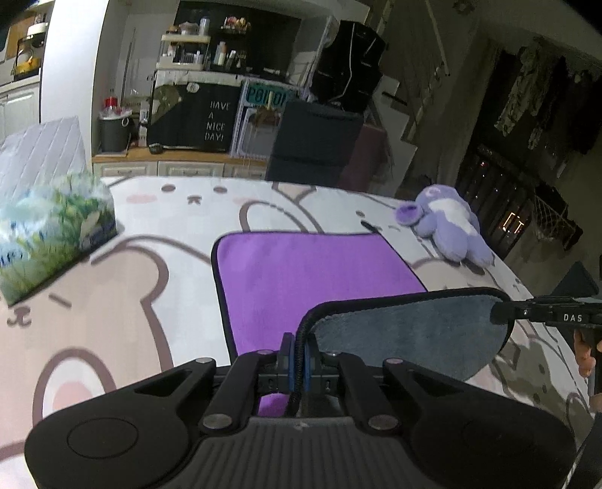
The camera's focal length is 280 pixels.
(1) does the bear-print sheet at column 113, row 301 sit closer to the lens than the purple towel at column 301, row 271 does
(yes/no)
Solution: yes
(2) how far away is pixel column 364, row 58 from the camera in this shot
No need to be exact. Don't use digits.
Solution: one hundred forty-six centimetres
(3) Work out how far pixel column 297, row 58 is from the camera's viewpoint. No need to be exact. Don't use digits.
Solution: one hundred sixty-six centimetres
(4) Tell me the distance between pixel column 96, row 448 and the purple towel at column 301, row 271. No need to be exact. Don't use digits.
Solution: thirty centimetres
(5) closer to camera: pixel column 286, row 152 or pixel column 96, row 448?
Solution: pixel column 96, row 448
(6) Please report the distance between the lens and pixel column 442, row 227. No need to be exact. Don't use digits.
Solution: forty-eight centimetres
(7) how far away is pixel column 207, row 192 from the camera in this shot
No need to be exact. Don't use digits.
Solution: forty-two centimetres
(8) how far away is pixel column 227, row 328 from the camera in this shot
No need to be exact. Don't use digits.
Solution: twenty-five centimetres
